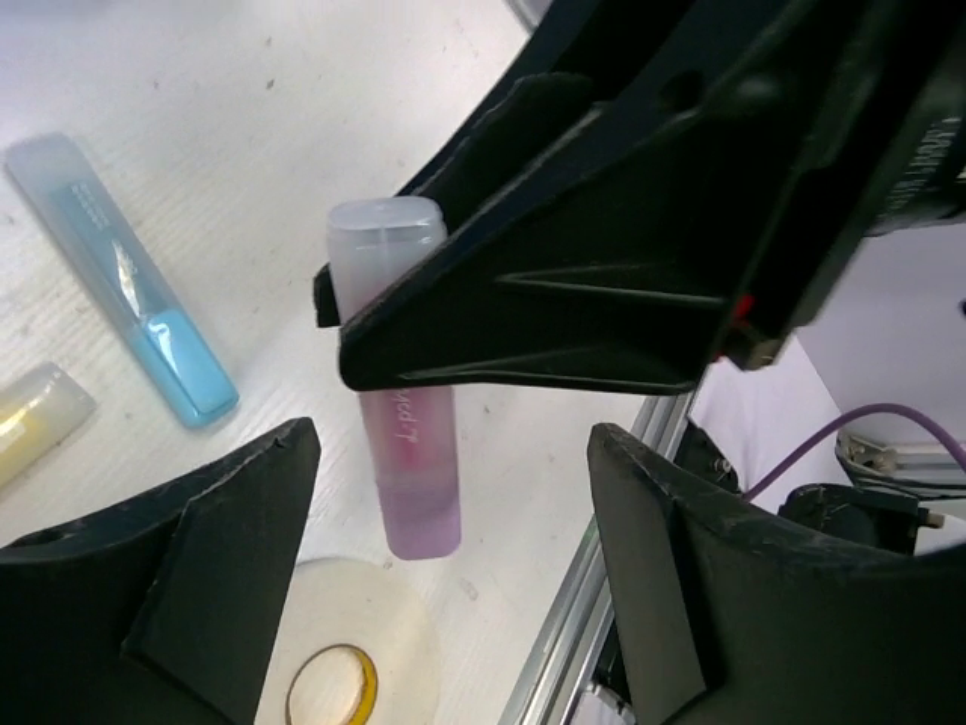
If I tell someone to run a cable straight from the camera to one object, which needs less cable, the white tape roll or the pink highlighter near 381,237? Format: JSON Answer: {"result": "the pink highlighter"}
If a box is put right beside the white tape roll on its right-hand side in the picture, is it horizontally closer to the light blue highlighter near 49,166 than the white tape roll is? Format: JSON Answer: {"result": "no"}
In this photo, which way should my eyes move to go from the yellow highlighter near 46,407 to the white tape roll, right or left? Format: JSON Answer: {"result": "right"}
If a pointer landed on the pink highlighter near 381,237 when it was meant for the light blue highlighter near 49,166, which direction would correct it, left or right? Format: JSON Answer: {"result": "left"}
If a point cloud filter discards everything beyond a cutoff distance, which of the pink highlighter near 381,237 or the light blue highlighter near 49,166 could survive while the other is cut? Format: JSON Answer: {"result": "the pink highlighter"}
If a horizontal line swept down the image from its top edge, which would it touch first, the yellow highlighter near 46,407 or the light blue highlighter near 49,166? Format: JSON Answer: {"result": "the light blue highlighter"}
